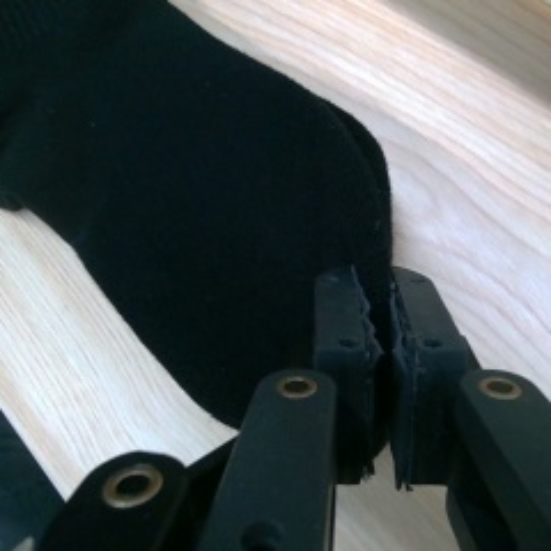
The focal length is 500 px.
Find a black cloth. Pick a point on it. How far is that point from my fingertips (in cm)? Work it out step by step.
Where the fingertips would meet: at (366, 304), depth ≈ 11.2 cm
Black cloth: at (193, 171), depth ≈ 13.5 cm
Forward = object depth - fingertip depth = 13.5 - 11.2 = 2.3 cm
Right of the fingertips ≈ -4.5 cm
Down from the fingertips ≈ -3.5 cm
Total distance = √(forward² + right² + down²) = √(2.3² + (-4.5)² + (-3.5)²) = 6.1 cm
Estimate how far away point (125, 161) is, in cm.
14.4
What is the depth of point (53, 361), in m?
0.15
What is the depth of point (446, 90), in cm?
14.5
